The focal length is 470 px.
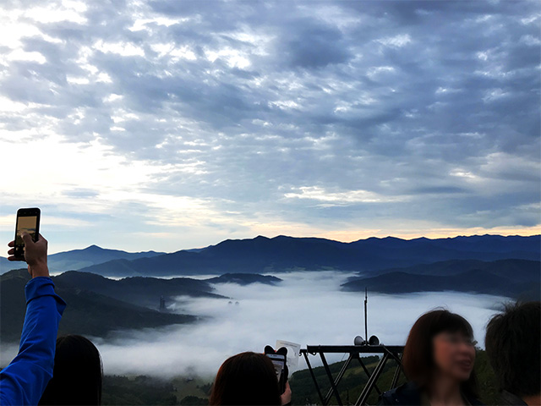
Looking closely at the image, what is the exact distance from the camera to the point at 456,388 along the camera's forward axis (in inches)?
120

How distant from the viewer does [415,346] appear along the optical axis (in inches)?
121

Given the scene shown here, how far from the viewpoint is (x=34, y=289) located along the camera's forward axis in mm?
2029

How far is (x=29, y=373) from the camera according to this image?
1.80 meters

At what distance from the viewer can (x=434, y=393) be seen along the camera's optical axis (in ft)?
10.0

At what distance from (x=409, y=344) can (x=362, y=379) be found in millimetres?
69044

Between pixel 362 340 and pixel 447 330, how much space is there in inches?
243

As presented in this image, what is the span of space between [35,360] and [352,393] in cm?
4367

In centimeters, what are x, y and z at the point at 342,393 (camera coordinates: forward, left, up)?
(4069, -625, -1647)

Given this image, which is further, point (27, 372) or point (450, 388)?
point (450, 388)

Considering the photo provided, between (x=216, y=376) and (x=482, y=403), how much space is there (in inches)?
69.9

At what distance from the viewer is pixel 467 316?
3355mm

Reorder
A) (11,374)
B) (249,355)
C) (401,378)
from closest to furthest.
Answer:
(11,374) → (249,355) → (401,378)

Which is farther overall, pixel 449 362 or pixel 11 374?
pixel 449 362

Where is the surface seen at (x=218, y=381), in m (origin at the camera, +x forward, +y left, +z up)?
(2.69, 0.30, -1.01)

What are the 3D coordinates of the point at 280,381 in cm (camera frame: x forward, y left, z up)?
(360, -7, -136)

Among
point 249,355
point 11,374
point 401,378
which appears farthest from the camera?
point 401,378

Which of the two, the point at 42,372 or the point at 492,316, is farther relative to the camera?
the point at 492,316

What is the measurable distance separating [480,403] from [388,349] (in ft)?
17.7

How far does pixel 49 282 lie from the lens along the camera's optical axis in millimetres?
2074

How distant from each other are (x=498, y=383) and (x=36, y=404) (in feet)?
8.52

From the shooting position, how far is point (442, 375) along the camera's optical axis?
119 inches

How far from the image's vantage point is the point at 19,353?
6.07 feet
